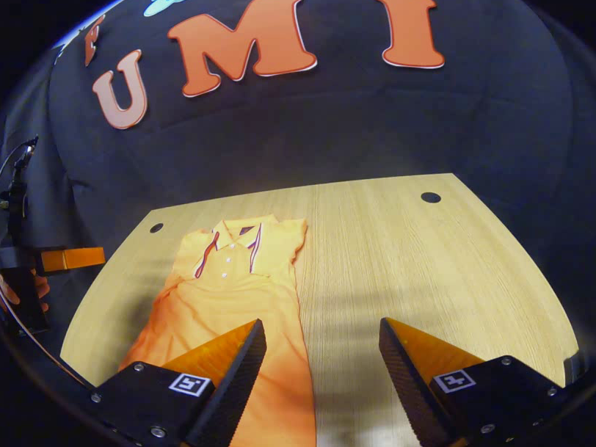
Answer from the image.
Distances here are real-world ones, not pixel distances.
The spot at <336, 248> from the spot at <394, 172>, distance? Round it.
0.36 metres

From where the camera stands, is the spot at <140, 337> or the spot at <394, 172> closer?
The spot at <140, 337>

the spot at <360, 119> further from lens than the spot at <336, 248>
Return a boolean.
True

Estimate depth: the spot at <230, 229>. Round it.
0.57 metres

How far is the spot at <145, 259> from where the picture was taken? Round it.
0.54 metres

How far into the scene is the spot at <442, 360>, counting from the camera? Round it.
0.08 metres

